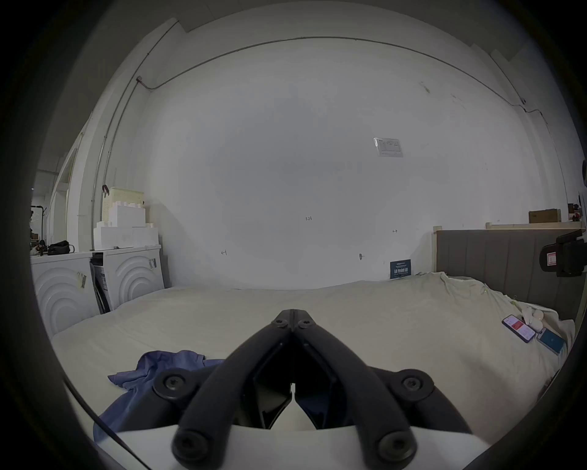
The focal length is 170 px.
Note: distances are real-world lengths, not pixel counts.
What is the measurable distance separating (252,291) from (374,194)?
105.4 centimetres

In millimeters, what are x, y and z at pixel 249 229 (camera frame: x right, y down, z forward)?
(-314, -47, 1199)

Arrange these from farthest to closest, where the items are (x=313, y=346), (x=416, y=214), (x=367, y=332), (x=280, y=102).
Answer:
(x=280, y=102) > (x=416, y=214) > (x=367, y=332) > (x=313, y=346)

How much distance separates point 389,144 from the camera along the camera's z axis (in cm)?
107.7

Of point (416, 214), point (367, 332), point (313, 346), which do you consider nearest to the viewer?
point (313, 346)

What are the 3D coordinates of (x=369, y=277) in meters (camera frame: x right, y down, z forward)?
(0.521, 0.287, 1.110)

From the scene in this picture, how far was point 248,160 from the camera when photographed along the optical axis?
119.5cm

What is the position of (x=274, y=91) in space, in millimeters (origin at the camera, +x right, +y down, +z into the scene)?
(-171, -1253, 1167)

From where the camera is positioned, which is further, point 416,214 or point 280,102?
point 280,102

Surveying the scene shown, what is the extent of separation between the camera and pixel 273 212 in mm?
1179

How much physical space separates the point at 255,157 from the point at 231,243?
665 mm

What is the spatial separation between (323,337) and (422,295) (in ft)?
2.90

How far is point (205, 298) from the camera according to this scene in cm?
90.7

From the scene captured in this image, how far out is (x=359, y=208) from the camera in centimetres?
111.5

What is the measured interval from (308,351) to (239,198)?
4.090 ft

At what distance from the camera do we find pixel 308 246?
3.790 feet

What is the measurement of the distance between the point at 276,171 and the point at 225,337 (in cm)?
105.5

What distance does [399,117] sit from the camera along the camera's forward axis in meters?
1.05

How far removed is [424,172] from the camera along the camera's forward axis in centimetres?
104.6

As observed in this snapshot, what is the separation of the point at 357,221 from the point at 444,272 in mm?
714

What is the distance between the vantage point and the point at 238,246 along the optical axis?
3.969ft

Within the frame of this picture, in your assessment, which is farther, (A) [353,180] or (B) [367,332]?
(A) [353,180]

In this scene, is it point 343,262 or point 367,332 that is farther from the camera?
point 343,262
